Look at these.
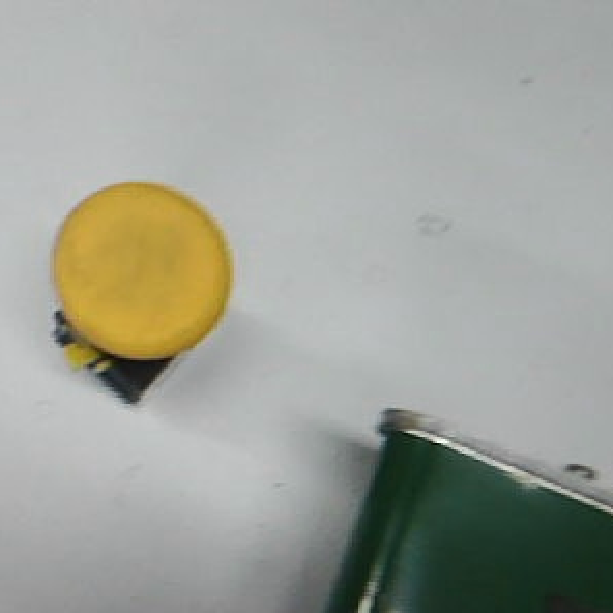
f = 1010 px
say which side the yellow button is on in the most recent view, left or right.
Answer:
left
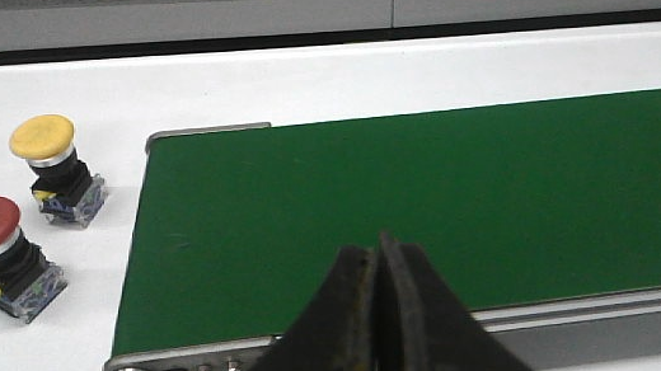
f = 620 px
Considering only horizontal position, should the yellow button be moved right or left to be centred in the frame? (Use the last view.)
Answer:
right
